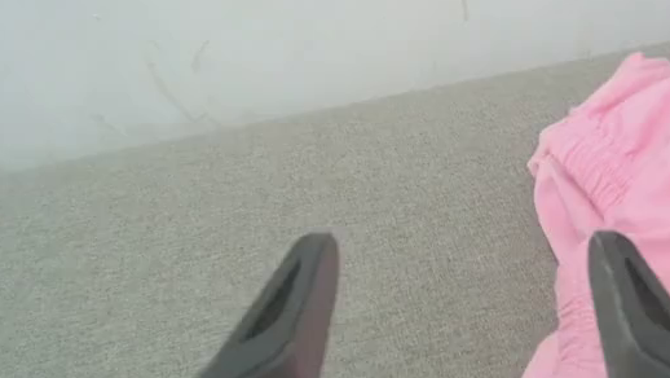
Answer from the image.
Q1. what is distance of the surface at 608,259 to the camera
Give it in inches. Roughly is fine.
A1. approximately 4 inches

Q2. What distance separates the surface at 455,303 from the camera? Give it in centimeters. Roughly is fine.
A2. approximately 25 centimeters

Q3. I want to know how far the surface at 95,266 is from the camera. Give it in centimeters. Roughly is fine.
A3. approximately 34 centimeters

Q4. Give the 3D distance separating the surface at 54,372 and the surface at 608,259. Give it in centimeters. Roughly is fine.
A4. approximately 25 centimeters

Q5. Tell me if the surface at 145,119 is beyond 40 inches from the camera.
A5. no

